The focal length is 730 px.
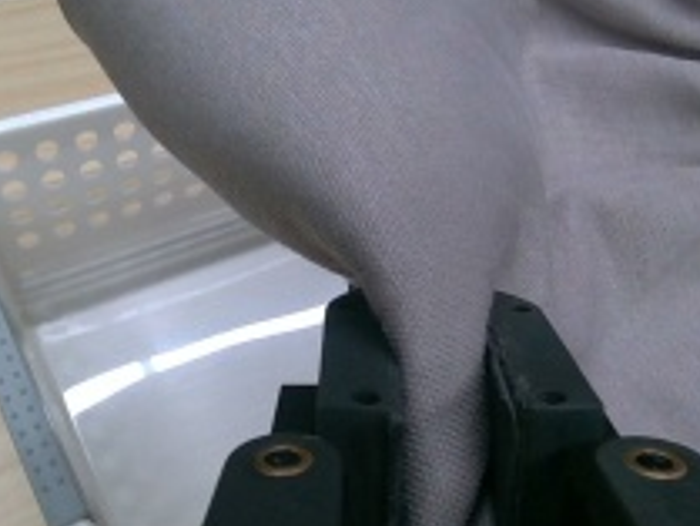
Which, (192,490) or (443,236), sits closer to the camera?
(443,236)

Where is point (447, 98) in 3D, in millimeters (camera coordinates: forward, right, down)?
(119, 16, -26)

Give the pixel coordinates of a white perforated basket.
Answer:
(18, 273)

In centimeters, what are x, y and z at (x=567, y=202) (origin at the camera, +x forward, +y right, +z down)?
(16.0, 4.8, -1.3)

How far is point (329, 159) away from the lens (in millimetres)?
95

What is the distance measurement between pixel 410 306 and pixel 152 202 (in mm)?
250

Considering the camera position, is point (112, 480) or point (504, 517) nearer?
point (504, 517)

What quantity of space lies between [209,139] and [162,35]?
1.5cm

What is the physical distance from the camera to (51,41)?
1.309 ft

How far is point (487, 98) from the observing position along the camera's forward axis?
13.6cm

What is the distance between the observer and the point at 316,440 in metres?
0.075

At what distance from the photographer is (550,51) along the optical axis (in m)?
0.175

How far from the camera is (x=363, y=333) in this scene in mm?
95

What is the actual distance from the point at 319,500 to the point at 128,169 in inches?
10.20

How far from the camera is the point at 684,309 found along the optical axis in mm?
153

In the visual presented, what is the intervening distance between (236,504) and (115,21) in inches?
2.90

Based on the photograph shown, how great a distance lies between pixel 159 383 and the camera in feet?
1.003

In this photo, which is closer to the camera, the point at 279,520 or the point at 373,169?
the point at 279,520
